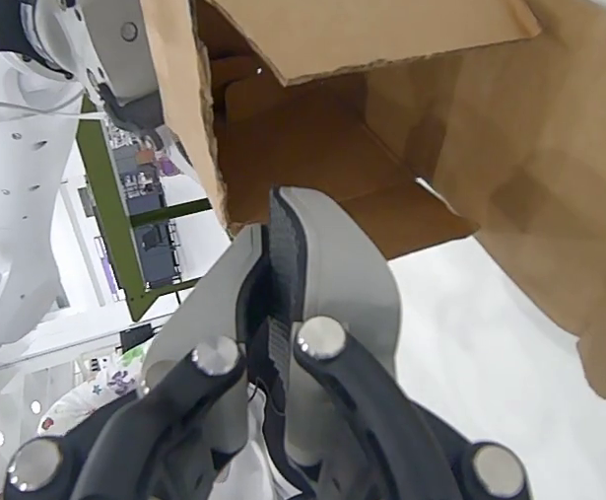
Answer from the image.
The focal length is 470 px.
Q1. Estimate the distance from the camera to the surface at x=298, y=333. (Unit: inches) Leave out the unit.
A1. 3.2

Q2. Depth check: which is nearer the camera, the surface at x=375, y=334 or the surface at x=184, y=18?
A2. surface at x=375, y=334

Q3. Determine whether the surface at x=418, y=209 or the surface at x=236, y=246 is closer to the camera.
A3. surface at x=236, y=246

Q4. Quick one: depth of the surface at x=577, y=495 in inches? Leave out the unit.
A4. 6.1

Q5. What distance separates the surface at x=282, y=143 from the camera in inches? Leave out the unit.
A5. 6.7

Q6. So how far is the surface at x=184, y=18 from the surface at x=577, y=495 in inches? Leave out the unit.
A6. 7.5

